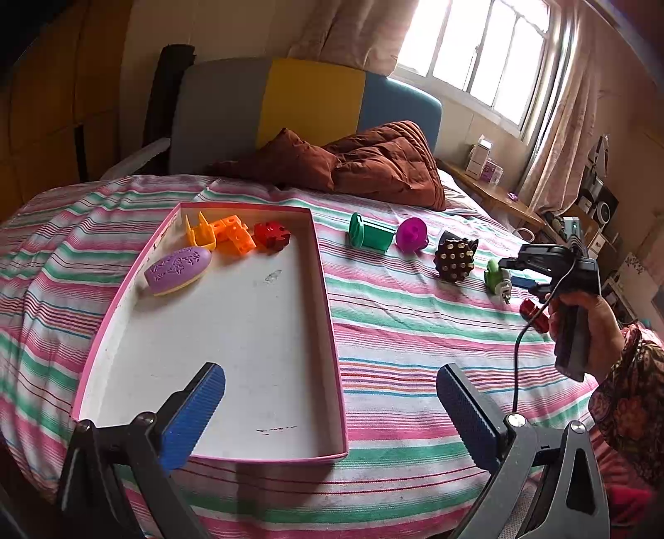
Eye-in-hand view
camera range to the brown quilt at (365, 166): 0.472 metres
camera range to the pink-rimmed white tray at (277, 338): 0.213 metres
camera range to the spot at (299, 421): 0.164 metres
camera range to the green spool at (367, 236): 0.351 metres
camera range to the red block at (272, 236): 0.296 metres
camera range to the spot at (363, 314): 0.261 metres
